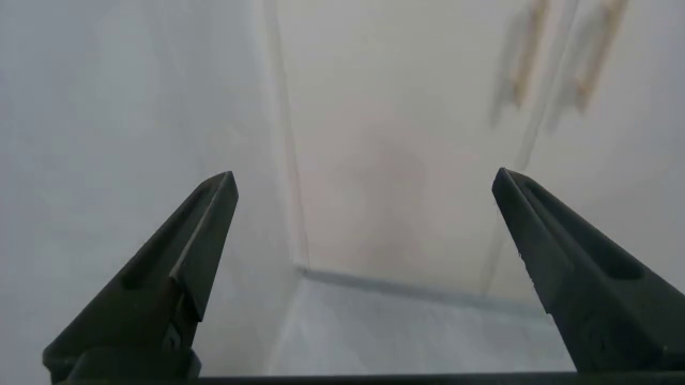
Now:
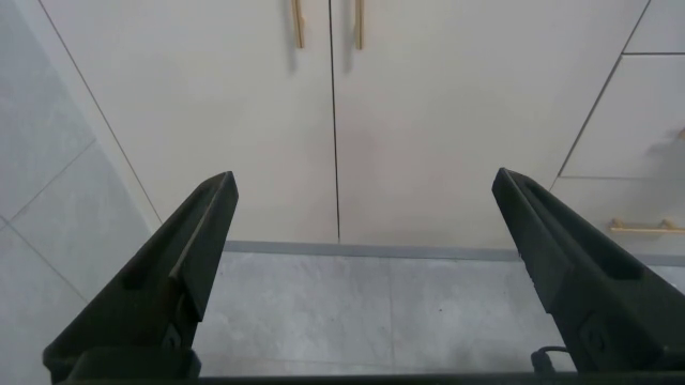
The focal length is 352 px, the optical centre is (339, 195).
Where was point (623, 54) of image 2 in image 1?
out of view
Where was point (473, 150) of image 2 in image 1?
[667, 213]
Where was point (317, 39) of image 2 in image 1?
[530, 95]
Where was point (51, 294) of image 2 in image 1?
[233, 317]
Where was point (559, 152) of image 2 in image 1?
out of view
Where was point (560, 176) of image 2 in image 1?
out of view
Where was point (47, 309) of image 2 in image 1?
[229, 332]
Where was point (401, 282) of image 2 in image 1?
[542, 343]
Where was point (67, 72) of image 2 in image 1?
[274, 112]
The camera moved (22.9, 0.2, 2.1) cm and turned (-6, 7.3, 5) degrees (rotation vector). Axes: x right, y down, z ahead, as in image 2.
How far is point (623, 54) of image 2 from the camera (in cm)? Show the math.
Match in image 1: out of view, so can't triangulate
Depth by eye: about 48.8 cm
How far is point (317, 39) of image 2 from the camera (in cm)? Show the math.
Match in image 1: (530, 95)
Lens distortion: small
With the camera's turn undone = (530, 95) rotated by (6, -7.3, -5) degrees = (471, 47)
Shift in x = 471 - 317 = 154 px
Pixels from centre = 471 - 339 = 132 px
Depth = (focal length * move right - pixels from centre * move ahead) / shift = (352 * 22.9 - 132 * 2.1) / 154 = (8060.8 - 277.2) / 154 = 7783.6 / 154 = 50.5 cm
